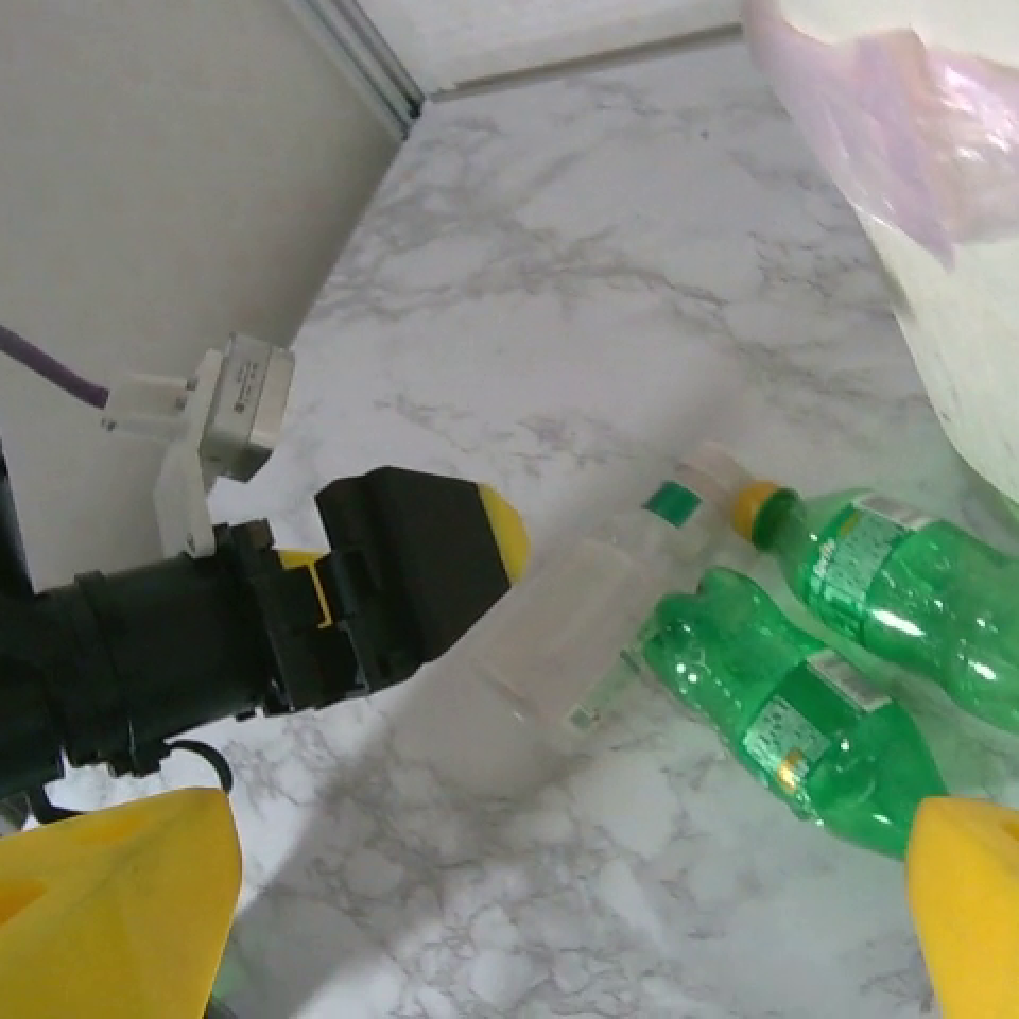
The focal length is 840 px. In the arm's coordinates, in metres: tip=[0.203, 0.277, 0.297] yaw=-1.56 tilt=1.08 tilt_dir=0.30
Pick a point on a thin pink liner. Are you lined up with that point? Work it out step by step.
Thin pink liner: pixel (952, 107)
Spot straight below the gripper: (949, 988)
Gap right in the image ≈ 0.065 m
Gap up in the image ≈ 0.123 m
Image right, in the arm's axes = (cos(yaw), sin(yaw)) = (cos(-1.56), sin(-1.56)) = (0.011, -1.000)
Image up, in the arm's axes = (-sin(yaw), cos(yaw)) = (1.000, 0.011)
Move = gap right × image right + gap up × image up = 0.065 × (0.011, -1.000) + 0.123 × (1.000, 0.011) = (0.124, -0.064) m
Goal = tip + move = (0.203, 0.277) + (0.124, -0.064) = (0.327, 0.213) m
Distance to move = √(0.124² + (-0.064)²) = 0.140 m
Lined up (within 0.02 m)? 0.140 ≥ 0.02, so no
